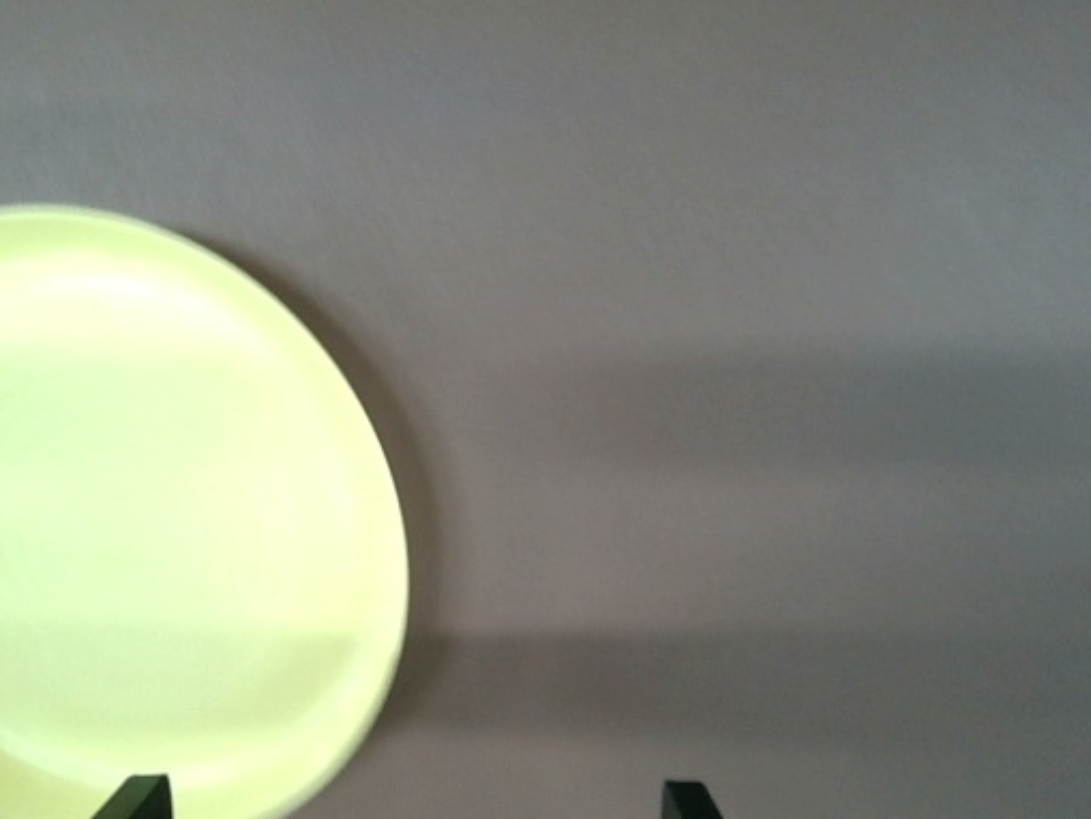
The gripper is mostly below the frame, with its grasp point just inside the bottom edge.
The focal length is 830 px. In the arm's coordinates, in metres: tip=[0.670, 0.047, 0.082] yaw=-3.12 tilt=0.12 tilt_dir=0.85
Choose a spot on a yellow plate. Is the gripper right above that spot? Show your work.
Yellow plate: at (97, 530)
Where the gripper would land: (464, 644)
Error right in the picture ≈ -0.106 m
Error up in the picture ≈ 0.034 m
Picture right, in the arm's axes = (cos(yaw), sin(yaw)) = (cos(-3.12), sin(-3.12)) = (-1.000, -0.022)
Picture up, in the arm's axes = (-sin(yaw), cos(yaw)) = (0.022, -1.000)
Move = error right * picture right + error up * picture up = -0.106 * (-1.000, -0.022) + 0.034 * (0.022, -1.000) = (0.107, -0.032) m
Goal = tip + move = (0.670, 0.047) + (0.107, -0.032) = (0.777, 0.015) m
Distance to move = sqrt(0.107^2 + (-0.032)^2) = 0.112 m
Lined up (within 0.02 m)? 0.112 >= 0.02, so no
